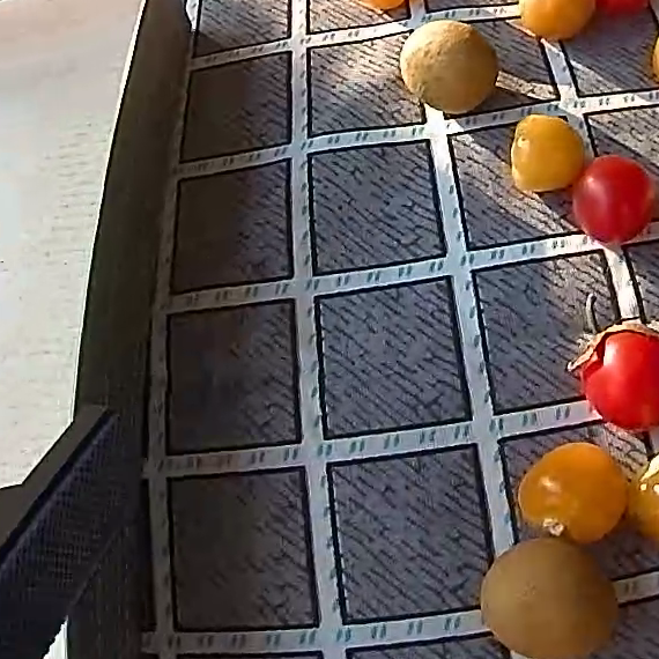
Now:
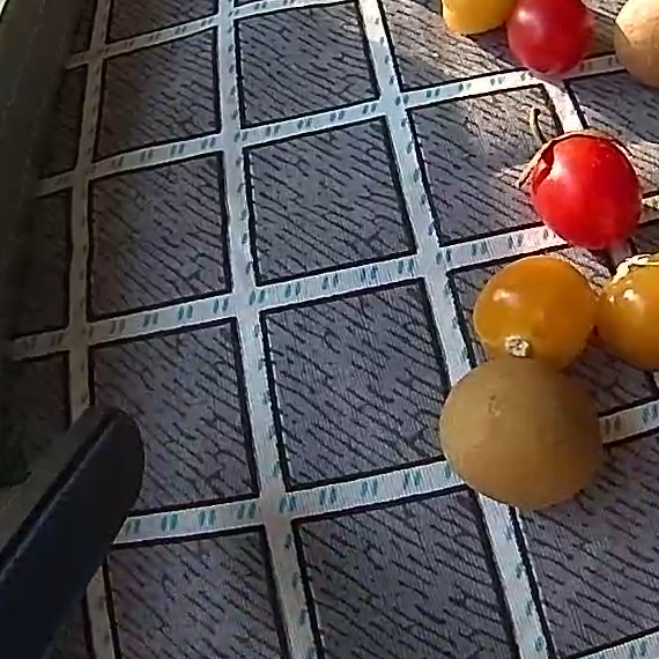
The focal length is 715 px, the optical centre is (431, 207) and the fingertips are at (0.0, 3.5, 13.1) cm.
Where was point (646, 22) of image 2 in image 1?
out of view
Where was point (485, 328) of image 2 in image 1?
[527, 505]
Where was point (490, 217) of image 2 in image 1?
[541, 389]
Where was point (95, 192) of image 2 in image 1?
[172, 327]
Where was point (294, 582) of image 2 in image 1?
out of view
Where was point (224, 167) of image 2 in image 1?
[296, 315]
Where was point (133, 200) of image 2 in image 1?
[209, 340]
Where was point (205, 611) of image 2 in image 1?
out of view
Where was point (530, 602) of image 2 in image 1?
out of view
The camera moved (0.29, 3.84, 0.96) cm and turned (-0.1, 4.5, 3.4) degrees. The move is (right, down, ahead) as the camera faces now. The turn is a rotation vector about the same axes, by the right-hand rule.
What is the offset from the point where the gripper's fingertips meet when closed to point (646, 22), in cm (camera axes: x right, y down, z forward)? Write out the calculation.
In image 1: out of view, so can't triangulate
Depth by eye ≈ 15.5 cm
Right of the camera ≈ 4.9 cm
Down from the camera ≈ -4.2 cm
From the fingertips = (right, down, depth) − fingertips = (4.9, -4.2, 15.5) − (0.0, 3.5, 13.1) = (4.9, -7.7, 2.4) cm
If I closed now, would that point be between the fingertips? no
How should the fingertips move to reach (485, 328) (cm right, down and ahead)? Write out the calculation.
In image 1: (527, 505)
Lens distortion: too large to triangulate
Depth by eye ≈ 12.8 cm
Right of the camera = (x − centre x) × depth / focal length = (485 − 431) × 12.8 / 715 = 1.0 cm
Down from the camera = (y − centre y) × depth / focal length = (328 − 207) × 12.8 / 715 = 2.2 cm
From the fingertips = (right, down, depth) − fingertips = (1.0, 2.2, 12.8) − (0.0, 3.5, 13.1) = (1.0, -1.3, -0.3) cm
If I closed now, would that point be between the fingertips? maybe
